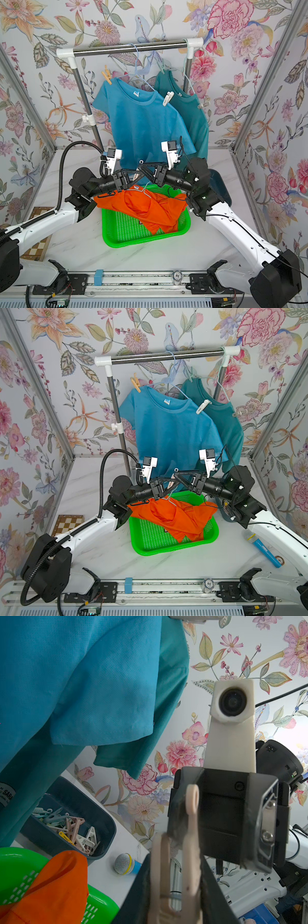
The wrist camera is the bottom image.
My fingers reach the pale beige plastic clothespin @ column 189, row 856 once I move 5 mm to the right, 26 mm up and 15 mm back.
